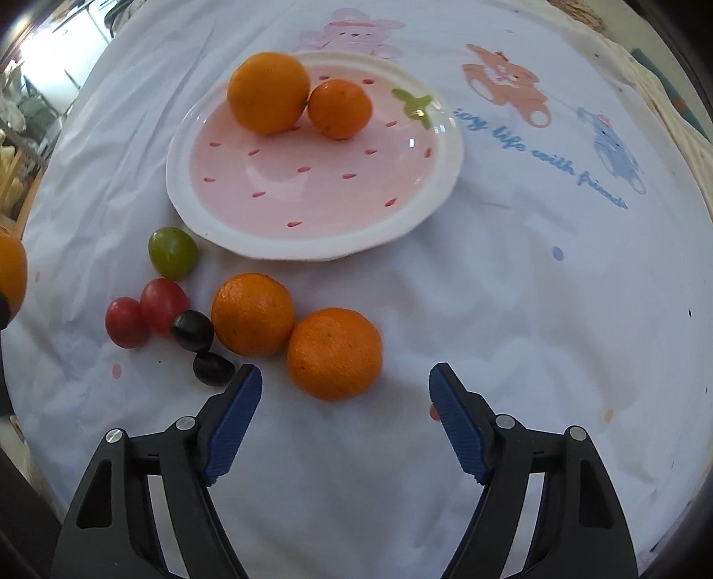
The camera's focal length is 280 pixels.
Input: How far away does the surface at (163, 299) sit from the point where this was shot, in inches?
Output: 5.0
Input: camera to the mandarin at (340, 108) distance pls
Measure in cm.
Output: 14.4
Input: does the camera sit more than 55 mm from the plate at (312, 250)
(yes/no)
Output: Yes
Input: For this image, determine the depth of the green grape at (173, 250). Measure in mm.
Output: 133
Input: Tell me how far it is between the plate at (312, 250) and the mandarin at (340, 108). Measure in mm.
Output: 97
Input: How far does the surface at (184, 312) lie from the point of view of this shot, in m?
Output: 0.124
